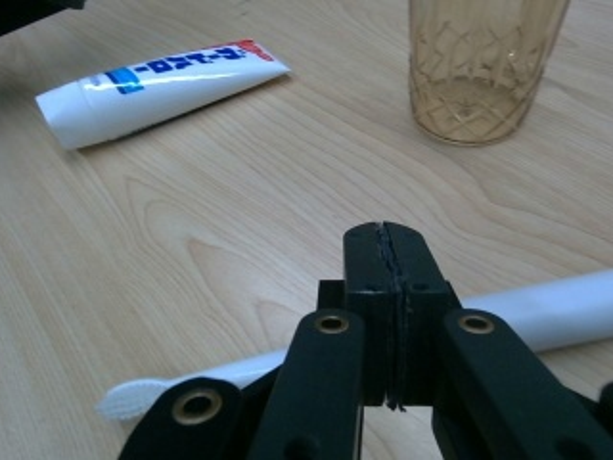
Prompt: need width of the white toothpaste tube @ [115, 102]
Use mm. Tell me briefly.
Response: Probably around 35 mm.

Prompt: Report the depth value at the white toothbrush @ [131, 397]. Use mm. Tell me briefly.
Response: It's roughly 167 mm from the lens.

Prompt: Measure the white toothpaste tube @ [115, 102] for me, longest side. Use mm. Tell me briefly.
Response: I'd put the white toothpaste tube @ [115, 102] at 143 mm.

Prompt: How far away does the white toothpaste tube @ [115, 102] sit from the point where this was shot in mm? Tell me briefly.
Response: Looks like 252 mm.

